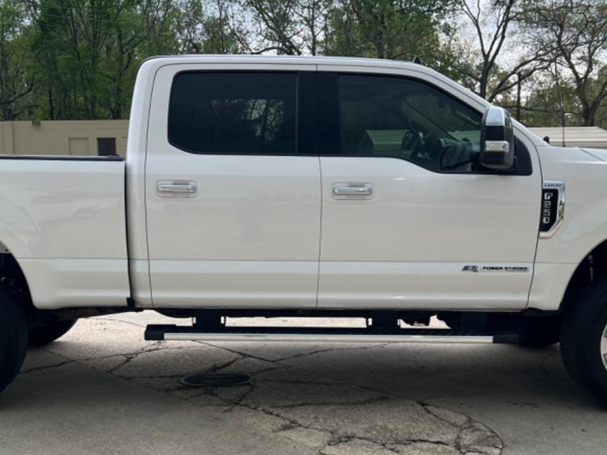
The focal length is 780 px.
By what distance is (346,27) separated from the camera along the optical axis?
36.8m

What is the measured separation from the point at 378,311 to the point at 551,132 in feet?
16.9

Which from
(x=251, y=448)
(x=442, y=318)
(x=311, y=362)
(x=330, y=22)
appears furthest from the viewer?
(x=330, y=22)

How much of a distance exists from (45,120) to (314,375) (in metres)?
34.4

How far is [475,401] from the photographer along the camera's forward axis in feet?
17.4

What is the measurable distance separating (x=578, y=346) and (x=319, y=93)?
2.27m

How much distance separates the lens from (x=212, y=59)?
197 inches

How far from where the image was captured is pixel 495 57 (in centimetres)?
4086

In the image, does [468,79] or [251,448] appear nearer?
[251,448]

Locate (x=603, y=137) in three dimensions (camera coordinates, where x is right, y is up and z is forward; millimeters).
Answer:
(3914, 1161, 10552)

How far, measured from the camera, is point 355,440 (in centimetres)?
446

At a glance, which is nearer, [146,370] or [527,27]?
[146,370]

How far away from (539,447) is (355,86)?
2439mm

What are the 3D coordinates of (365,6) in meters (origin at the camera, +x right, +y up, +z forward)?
(2.77, 10.03, 36.54)

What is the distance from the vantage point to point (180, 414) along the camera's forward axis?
4886mm

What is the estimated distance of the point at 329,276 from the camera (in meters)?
4.83

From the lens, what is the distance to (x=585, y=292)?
505 centimetres

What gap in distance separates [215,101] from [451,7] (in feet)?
115

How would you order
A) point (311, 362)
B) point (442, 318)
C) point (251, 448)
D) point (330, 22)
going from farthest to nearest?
point (330, 22), point (311, 362), point (442, 318), point (251, 448)

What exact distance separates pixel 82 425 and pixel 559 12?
38.3 meters

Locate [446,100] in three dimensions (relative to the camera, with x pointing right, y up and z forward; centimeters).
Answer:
(89, 79, 499)

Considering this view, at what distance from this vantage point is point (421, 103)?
4988mm

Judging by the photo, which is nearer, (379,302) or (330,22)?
(379,302)
